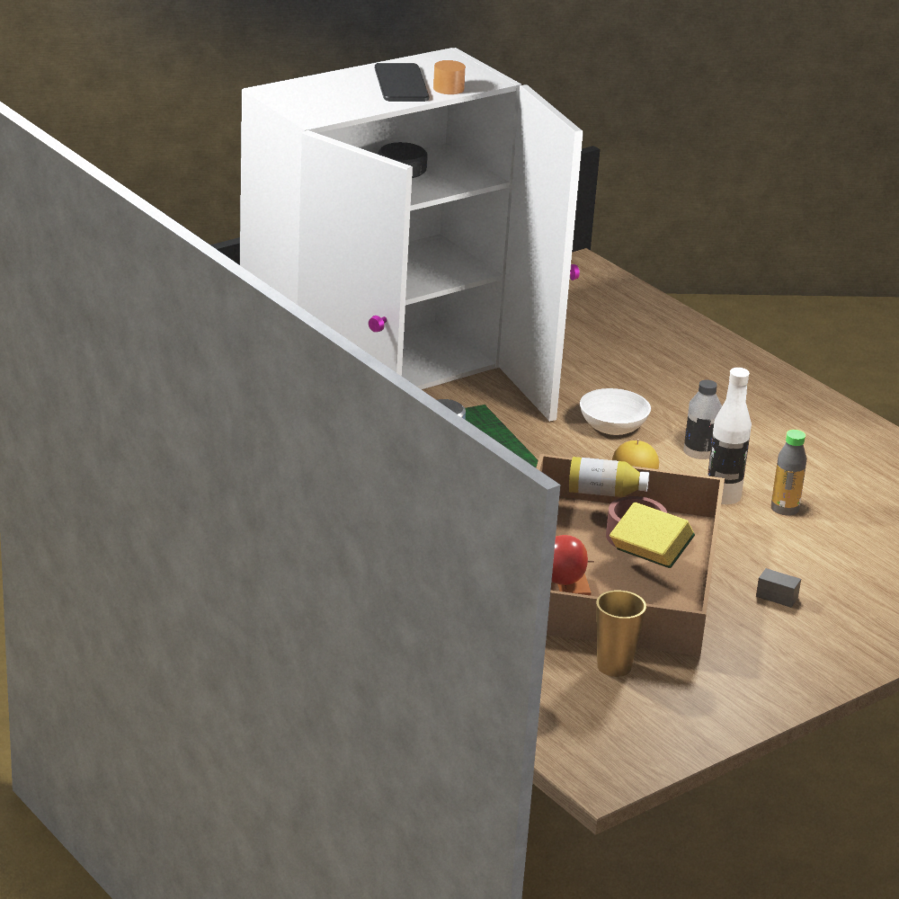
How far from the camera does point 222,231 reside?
6.16 m

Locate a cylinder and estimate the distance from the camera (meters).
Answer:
(449, 77), 3.865 meters

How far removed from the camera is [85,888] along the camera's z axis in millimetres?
4150

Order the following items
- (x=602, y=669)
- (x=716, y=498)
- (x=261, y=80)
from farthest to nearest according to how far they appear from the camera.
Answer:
(x=261, y=80)
(x=716, y=498)
(x=602, y=669)

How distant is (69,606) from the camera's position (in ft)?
12.91

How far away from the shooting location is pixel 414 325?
4.31 m

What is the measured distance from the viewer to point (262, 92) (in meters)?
3.84

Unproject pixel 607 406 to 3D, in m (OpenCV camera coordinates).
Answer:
(0.275, -0.074, 4.078)

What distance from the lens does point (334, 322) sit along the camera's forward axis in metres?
3.82

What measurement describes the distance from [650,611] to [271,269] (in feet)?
3.08

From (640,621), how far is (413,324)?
1.11 metres

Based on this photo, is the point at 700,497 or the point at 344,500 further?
the point at 700,497

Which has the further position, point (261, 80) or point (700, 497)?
point (261, 80)

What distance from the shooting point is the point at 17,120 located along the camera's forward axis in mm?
3611

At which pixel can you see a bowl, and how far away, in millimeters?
[614,410], 4077 millimeters

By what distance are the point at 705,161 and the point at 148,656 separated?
2.90 m

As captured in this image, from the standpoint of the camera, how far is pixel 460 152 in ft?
13.53

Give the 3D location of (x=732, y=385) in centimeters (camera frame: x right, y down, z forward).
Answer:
(45.4, -10.3, 375.5)

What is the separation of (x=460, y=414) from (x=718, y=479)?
0.43 metres
